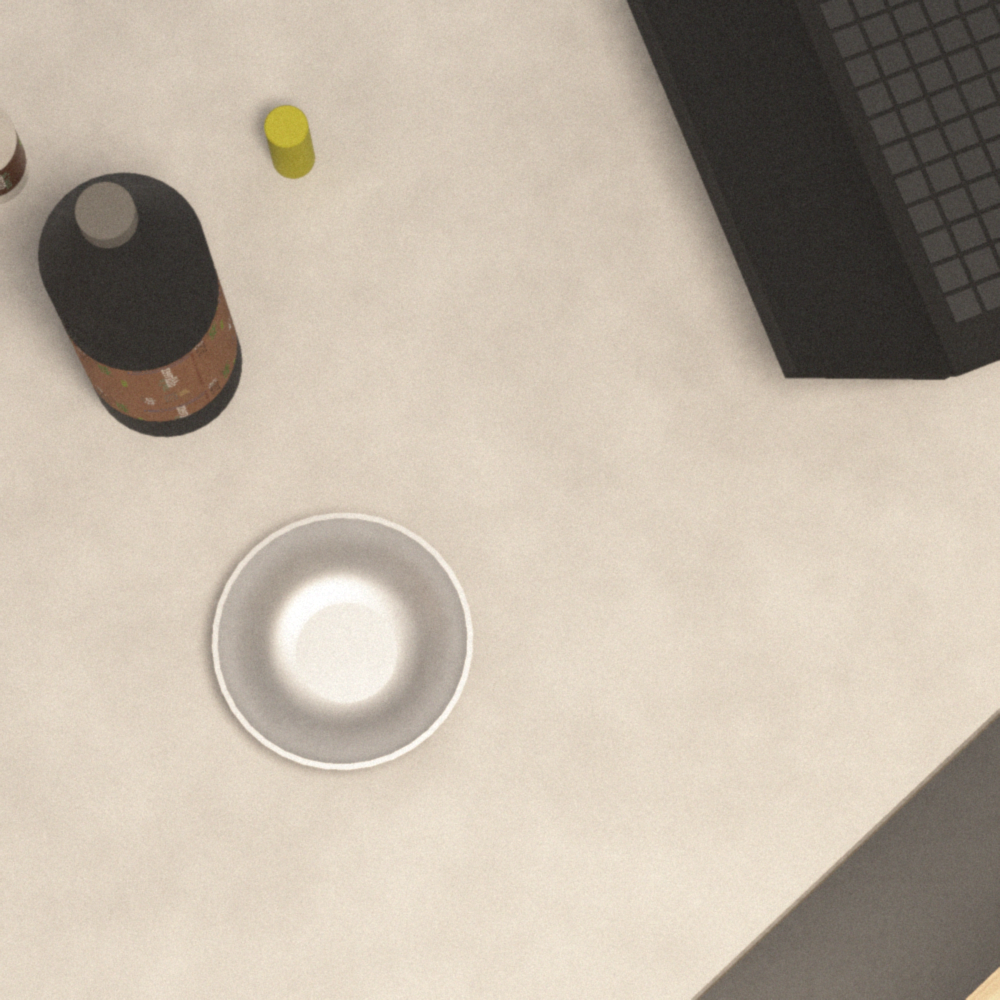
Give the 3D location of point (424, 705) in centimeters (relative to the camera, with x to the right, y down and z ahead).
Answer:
(-4.2, 11.5, 227.2)

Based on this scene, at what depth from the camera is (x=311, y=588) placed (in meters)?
2.297

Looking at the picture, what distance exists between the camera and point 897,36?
235.3 cm

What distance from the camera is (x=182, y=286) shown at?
2092 mm

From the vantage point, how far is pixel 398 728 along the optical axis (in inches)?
89.37

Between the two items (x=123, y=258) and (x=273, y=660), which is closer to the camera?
(x=123, y=258)

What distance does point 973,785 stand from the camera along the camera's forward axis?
125.80 inches

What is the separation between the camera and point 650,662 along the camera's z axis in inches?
90.18

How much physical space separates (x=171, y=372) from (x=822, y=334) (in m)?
0.353

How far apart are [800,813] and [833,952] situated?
0.921m

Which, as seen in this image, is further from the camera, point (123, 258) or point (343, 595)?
point (343, 595)

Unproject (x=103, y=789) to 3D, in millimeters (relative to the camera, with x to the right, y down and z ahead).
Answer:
(-224, 163, 2281)

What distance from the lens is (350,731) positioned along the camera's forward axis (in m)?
2.277

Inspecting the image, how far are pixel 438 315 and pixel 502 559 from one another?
149 mm

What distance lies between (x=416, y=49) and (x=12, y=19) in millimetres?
239

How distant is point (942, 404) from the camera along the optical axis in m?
2.319

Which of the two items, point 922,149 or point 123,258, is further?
point 922,149
